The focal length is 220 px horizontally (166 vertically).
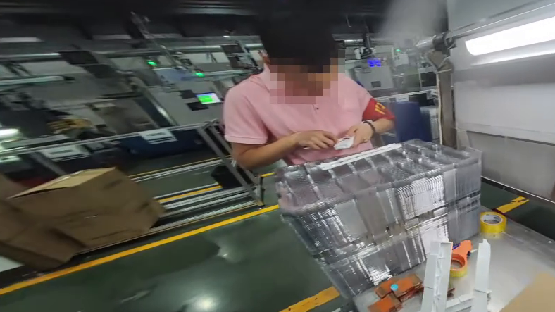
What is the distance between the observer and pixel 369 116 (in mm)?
913

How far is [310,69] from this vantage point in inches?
27.48

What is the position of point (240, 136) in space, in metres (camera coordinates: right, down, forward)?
(-0.102, -0.077, 0.909)

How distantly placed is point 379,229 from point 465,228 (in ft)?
1.206

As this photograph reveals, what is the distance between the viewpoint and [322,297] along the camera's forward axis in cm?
139.3

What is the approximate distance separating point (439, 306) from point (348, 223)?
0.306 m

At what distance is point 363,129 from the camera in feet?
2.543

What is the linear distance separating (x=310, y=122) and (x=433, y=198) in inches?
20.78

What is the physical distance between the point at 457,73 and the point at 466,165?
473 millimetres

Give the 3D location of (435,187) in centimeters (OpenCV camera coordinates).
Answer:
(36.8, 10.1, 49.1)

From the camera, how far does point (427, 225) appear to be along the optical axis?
0.544m

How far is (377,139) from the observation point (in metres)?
2.801

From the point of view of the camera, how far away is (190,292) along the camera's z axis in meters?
2.365

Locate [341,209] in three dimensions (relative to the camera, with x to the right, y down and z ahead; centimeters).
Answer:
(12.0, 15.7, 51.7)

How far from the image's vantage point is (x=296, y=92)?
0.696 m

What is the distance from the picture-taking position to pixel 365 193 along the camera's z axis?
19.73 inches
